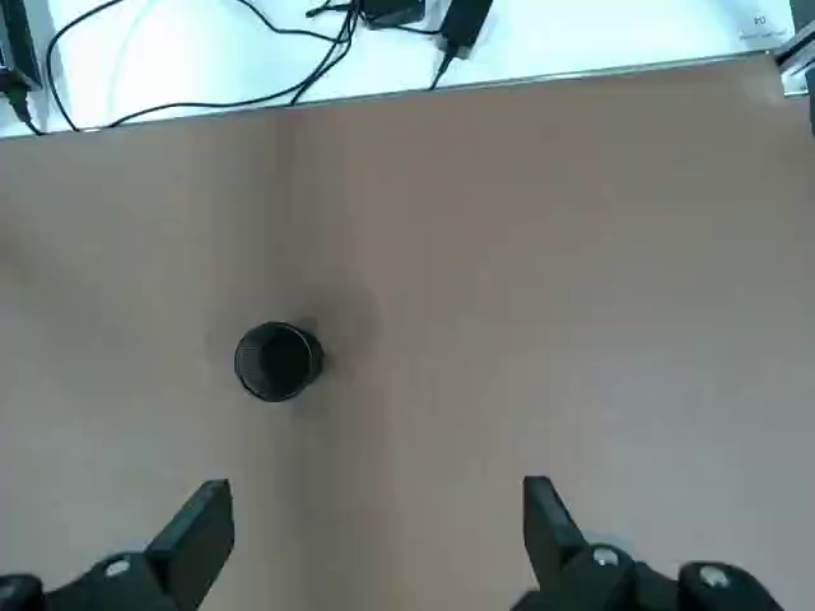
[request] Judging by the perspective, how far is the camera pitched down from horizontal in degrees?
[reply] 85
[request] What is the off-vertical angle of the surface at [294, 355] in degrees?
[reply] 83
